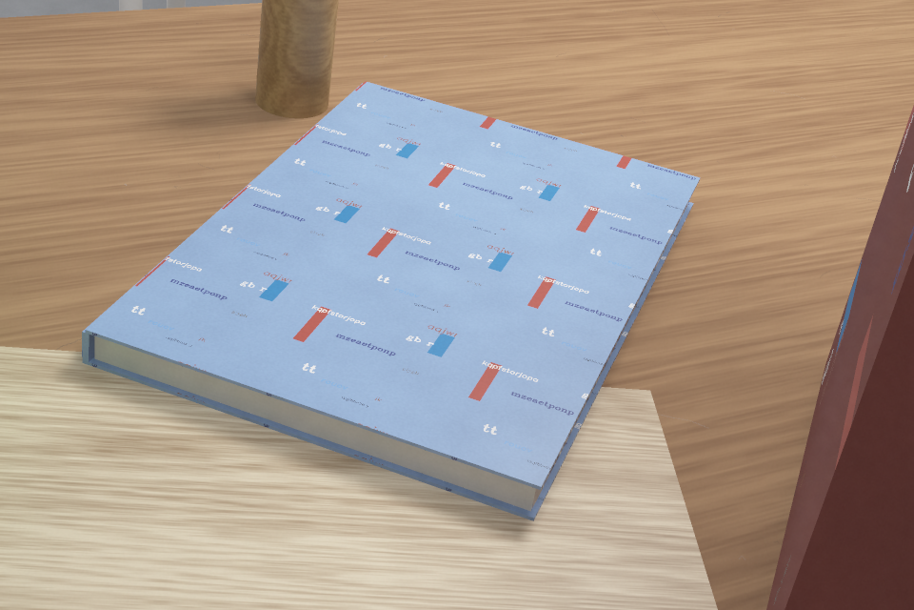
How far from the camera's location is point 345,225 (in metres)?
0.442

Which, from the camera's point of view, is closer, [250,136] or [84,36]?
[250,136]

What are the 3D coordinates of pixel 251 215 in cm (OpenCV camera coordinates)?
(-6.2, -2.7, 43.9)

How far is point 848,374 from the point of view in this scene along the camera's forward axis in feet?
1.007

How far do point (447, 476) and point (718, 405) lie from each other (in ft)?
0.297

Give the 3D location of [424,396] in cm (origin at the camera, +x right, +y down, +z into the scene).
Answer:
(-0.8, 2.4, 37.5)

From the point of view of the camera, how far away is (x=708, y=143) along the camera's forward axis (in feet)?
1.813

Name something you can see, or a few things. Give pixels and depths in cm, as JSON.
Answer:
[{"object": "book", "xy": [410, 294], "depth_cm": 41.5}]

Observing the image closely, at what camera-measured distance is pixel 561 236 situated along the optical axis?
17.89 inches

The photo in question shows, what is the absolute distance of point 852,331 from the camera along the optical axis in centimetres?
34.3

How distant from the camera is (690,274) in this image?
469 mm

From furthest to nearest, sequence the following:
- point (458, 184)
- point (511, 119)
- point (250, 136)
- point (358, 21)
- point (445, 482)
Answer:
point (358, 21) > point (511, 119) > point (250, 136) > point (458, 184) > point (445, 482)

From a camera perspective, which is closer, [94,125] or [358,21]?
[94,125]

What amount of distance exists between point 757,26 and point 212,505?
410mm

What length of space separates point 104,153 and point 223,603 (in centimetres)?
20.8

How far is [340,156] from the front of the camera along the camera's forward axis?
0.478 m

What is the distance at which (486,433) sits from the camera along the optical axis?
0.366 meters

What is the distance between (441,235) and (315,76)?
0.103m
